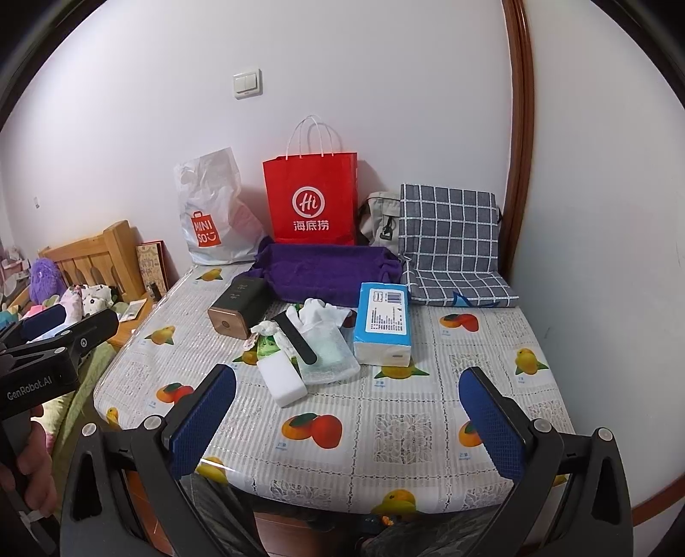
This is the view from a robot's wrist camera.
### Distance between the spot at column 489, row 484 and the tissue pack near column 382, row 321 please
Straight line: 30.2 cm.

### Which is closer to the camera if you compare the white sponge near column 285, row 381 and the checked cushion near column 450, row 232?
It's the white sponge.

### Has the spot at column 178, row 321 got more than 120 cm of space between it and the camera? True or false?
false

